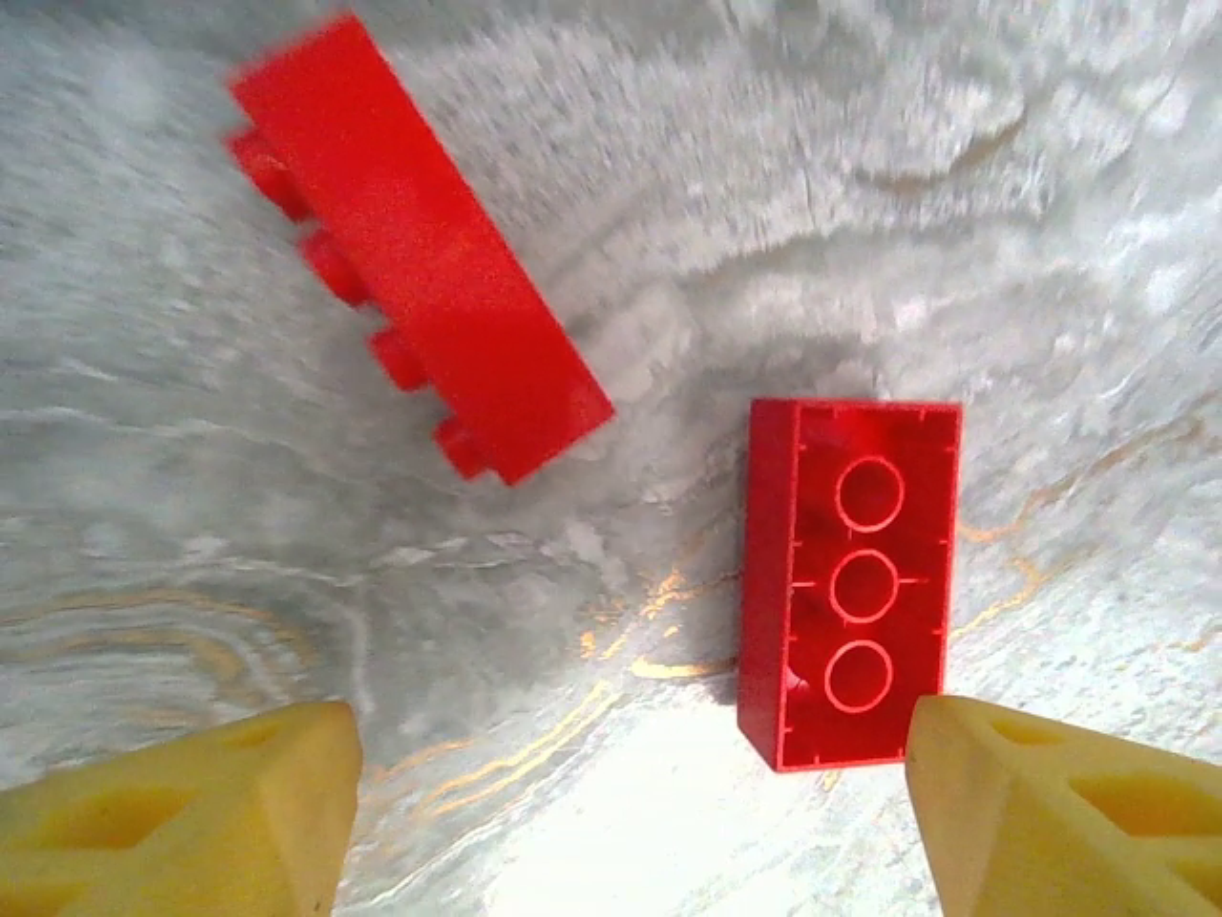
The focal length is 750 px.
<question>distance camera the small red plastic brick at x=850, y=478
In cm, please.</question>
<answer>13.4 centimetres</answer>
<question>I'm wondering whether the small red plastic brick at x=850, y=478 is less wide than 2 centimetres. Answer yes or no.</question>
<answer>no</answer>
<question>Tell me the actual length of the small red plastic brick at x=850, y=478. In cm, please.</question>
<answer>6.4 centimetres</answer>
